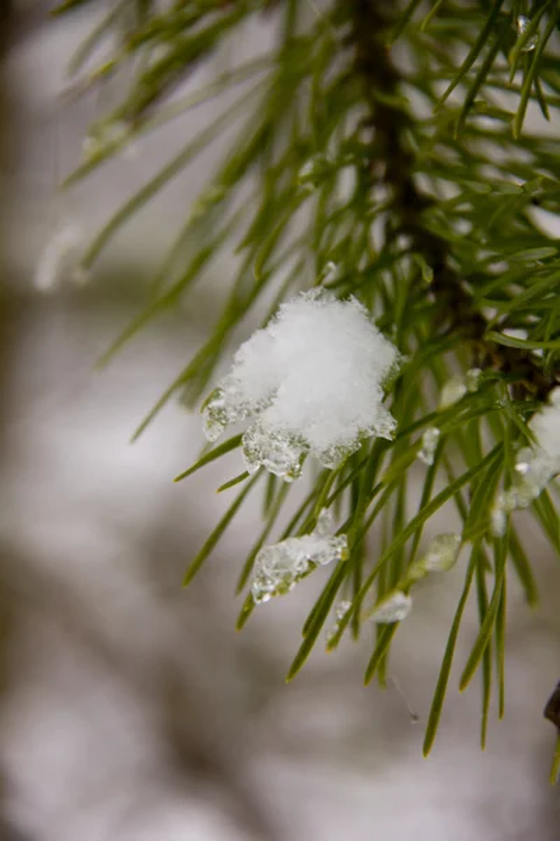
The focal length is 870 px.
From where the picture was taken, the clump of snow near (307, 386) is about 0.098 m away.
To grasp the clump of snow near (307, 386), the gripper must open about 0.022 m.
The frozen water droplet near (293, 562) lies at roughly 0.096 m from the camera.
